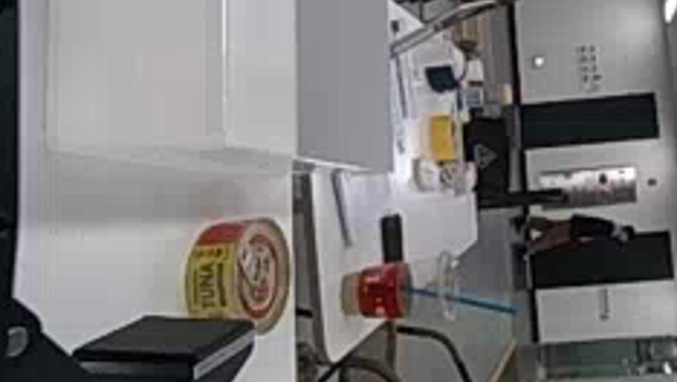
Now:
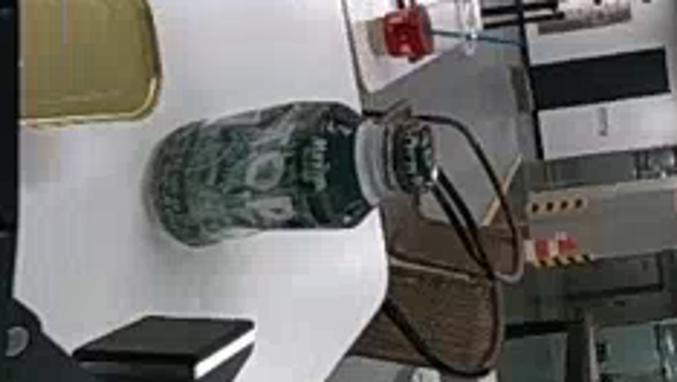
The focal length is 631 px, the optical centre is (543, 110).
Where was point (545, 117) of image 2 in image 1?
[542, 296]
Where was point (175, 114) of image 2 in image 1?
out of view
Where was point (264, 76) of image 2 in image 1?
out of view
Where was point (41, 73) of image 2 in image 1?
out of view
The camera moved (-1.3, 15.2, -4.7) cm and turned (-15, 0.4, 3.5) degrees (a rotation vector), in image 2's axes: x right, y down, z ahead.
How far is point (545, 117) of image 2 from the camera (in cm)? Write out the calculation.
Match in image 1: (542, 296)
Lens distortion: small
Corrected for the turn = (542, 296) rotated by (15, -0.4, -3.5) degrees = (544, 126)
Shift in y = 126 − 117 = 9 px, too small to triangulate
Depth by eye ≈ 975.9 cm
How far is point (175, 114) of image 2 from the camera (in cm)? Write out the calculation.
Match in image 1: out of view, so can't triangulate
Depth by eye ≈ 33.0 cm
